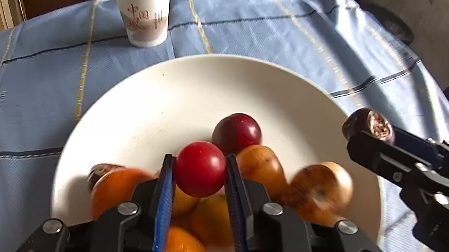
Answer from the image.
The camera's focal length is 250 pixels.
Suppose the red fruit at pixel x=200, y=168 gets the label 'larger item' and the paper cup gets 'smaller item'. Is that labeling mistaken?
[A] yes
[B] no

A

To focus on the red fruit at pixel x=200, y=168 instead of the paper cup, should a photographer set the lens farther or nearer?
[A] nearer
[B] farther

A

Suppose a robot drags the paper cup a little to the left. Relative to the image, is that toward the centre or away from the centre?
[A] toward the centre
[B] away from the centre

B

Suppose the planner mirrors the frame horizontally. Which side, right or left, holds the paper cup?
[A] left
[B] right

B

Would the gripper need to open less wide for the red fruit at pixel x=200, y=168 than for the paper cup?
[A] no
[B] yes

B

